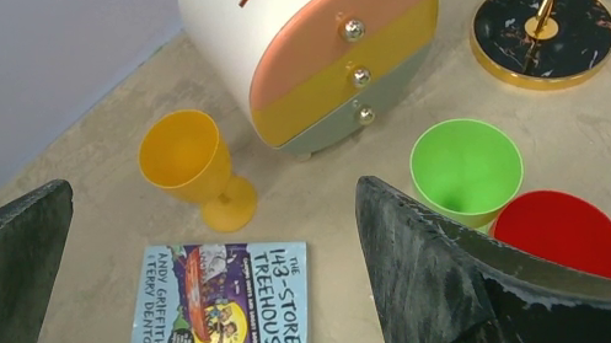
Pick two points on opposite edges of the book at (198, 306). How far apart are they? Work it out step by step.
Real size ≈ 19.5 cm
Endpoints: (137, 306), (306, 306)
Size in pixels = 306 - 137 = 169 px
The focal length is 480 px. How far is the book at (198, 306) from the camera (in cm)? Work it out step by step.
Depth = focal length · real size / size in pixels = 480 · 19.5 / 169 = 55.4 cm
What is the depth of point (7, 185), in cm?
72.2
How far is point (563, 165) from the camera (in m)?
0.515
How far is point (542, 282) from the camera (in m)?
0.068
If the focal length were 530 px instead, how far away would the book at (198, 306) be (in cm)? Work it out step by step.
Depth = focal length · real size / size in pixels = 530 · 19.5 / 169 = 61.2 cm
